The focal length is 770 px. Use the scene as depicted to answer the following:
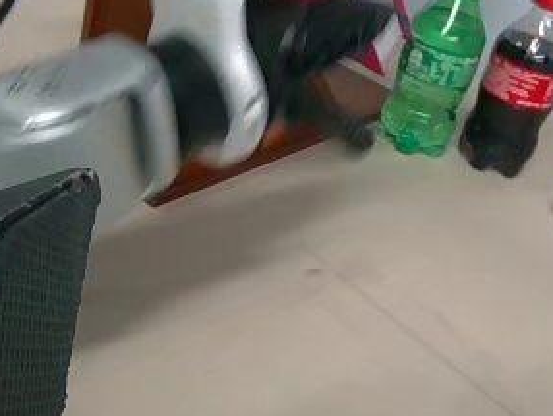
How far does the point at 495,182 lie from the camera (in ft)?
1.978

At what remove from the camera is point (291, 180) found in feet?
1.763

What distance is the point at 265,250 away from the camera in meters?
0.465

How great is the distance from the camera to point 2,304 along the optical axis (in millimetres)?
73

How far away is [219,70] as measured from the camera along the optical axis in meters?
0.298

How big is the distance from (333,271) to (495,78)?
8.81 inches

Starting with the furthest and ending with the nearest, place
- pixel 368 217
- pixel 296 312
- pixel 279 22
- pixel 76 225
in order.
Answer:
pixel 368 217 > pixel 296 312 > pixel 279 22 > pixel 76 225

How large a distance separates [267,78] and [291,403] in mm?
158

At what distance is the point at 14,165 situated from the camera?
248mm

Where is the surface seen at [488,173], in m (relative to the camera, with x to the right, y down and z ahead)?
(0.170, -0.029, 0.612)

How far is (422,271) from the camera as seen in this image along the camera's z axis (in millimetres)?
485

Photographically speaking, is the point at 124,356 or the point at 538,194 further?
the point at 538,194

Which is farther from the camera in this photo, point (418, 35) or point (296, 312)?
point (418, 35)

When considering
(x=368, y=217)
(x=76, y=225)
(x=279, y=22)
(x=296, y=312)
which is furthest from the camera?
(x=368, y=217)

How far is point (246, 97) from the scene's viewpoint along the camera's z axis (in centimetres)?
30.1

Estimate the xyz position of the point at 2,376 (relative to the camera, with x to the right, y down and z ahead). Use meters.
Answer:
(-0.025, 0.015, 0.073)

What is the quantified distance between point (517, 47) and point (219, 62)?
346 millimetres

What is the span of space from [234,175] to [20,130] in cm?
28.2

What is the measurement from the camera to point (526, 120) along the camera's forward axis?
57.8 centimetres

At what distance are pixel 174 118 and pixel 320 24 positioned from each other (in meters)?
0.086

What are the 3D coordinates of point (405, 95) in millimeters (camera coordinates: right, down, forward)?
(101, -89, 591)

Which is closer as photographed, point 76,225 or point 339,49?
point 76,225
